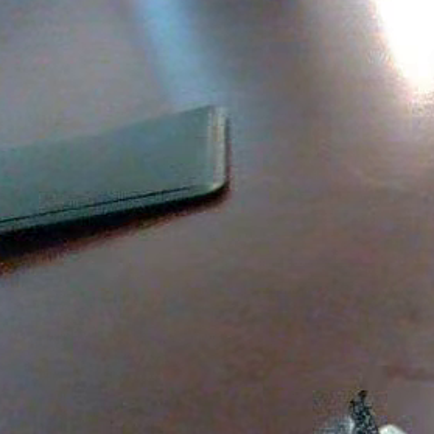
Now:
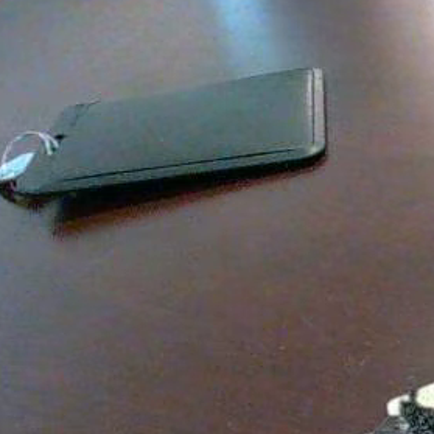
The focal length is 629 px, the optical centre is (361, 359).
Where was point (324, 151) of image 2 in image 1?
[226, 187]
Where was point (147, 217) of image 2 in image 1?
[51, 261]
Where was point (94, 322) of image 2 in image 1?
out of view
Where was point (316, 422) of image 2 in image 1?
out of view
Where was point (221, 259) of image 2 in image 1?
[124, 298]
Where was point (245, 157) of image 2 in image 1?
[147, 197]
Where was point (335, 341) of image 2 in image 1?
[232, 373]
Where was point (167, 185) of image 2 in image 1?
[72, 228]
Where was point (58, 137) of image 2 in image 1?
out of view
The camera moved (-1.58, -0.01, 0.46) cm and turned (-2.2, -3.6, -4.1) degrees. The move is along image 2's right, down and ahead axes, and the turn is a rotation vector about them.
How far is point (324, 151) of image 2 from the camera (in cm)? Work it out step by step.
Match in image 1: (226, 187)
Lens distortion: small
Corrected for the turn = (226, 187) rotated by (2.2, 3.6, 4.1) degrees = (279, 155)
Shift in x = 279 - 324 = -45 px
Pixels from centre = 279 - 361 = -82 px
Depth = (focal length × move right - pixels from centre × move ahead) / shift = (629 × (-1.58) - (-82) × 0.46) / (-45) = (-993.82 - (-37.72)) / (-45) = -956.1 / (-45) = 21.2 cm
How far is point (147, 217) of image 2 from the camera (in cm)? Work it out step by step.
Match in image 1: (51, 261)
Lens distortion: small
Corrected for the turn = (51, 261) rotated by (2.2, 3.6, 4.1) degrees = (105, 219)
Shift in x = 105 - 147 = -42 px
Pixels from centre = 105 - 361 = -256 px
Depth = (focal length × move right - pixels from centre × move ahead) / shift = (629 × (-1.58) - (-256) × 0.46) / (-42) = (-993.82 - (-117.76)) / (-42) = -876.06 / (-42) = 20.9 cm
